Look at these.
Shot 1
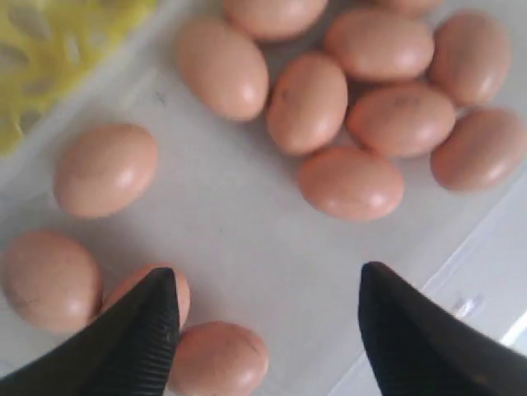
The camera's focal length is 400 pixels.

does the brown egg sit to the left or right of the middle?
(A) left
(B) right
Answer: (A) left
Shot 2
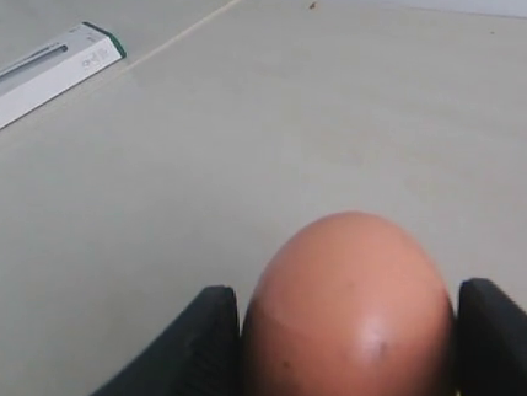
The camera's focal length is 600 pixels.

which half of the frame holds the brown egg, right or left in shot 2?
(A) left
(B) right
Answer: (B) right
